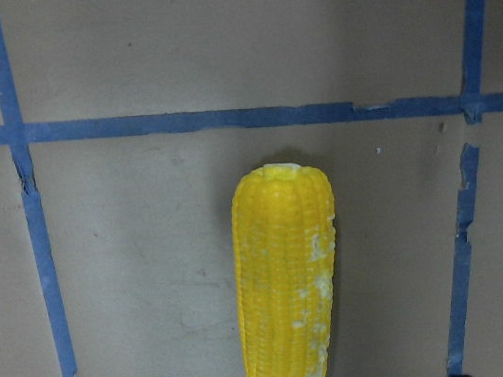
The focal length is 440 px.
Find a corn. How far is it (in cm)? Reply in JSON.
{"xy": [283, 232], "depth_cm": 20.0}
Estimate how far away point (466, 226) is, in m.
0.25
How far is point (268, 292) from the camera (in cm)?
21.0
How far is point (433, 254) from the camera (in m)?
0.26
